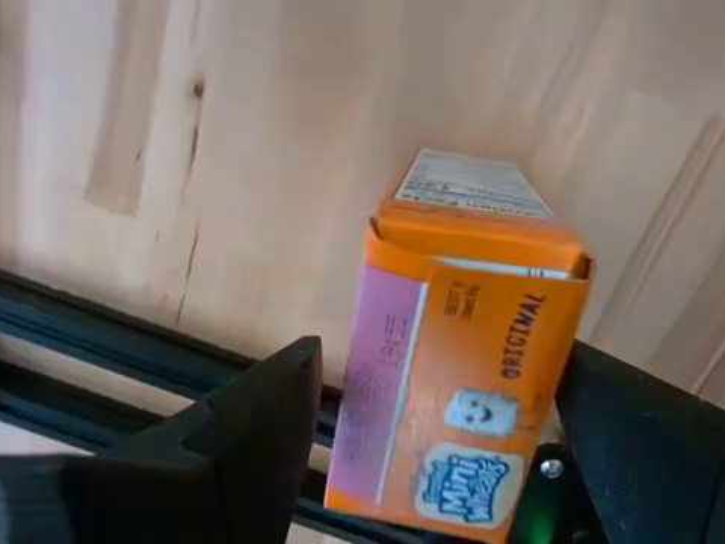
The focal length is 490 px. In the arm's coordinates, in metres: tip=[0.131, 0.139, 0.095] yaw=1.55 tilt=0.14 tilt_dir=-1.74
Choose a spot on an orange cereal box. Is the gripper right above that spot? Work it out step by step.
Orange cereal box: at (464, 408)
Spot straight below the gripper: (443, 361)
Gap right in the image ≈ 0.004 m
Gap up in the image ≈ 0.000 m
Image right, in the arm's axes = (cos(yaw), sin(yaw)) = (cos(1.55), sin(1.55)) = (0.021, 1.000)
Image up, in the arm's axes = (-sin(yaw), cos(yaw)) = (-1.000, 0.021)
Move = gap right · image right + gap up · image up = 0.004 · (0.021, 1.000) + 0.000 · (-1.000, 0.021) = (0.000, 0.004) m
Target = tip + move = (0.131, 0.139) + (0.000, 0.004) = (0.131, 0.143) m
Distance to move = √(0.000² + 0.004²) = 0.004 m
Lined up (within 0.02 m)? 0.004 < 0.02, so yes
